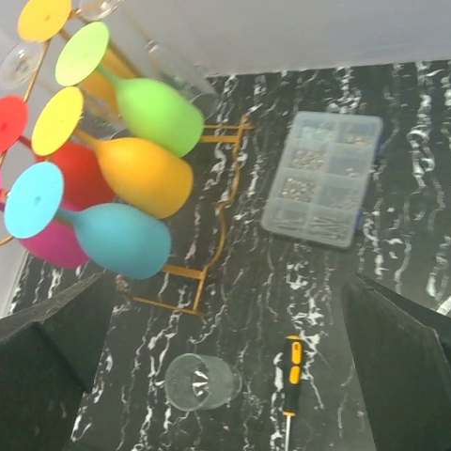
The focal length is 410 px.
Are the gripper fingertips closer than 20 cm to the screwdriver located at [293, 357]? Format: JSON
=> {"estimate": false}
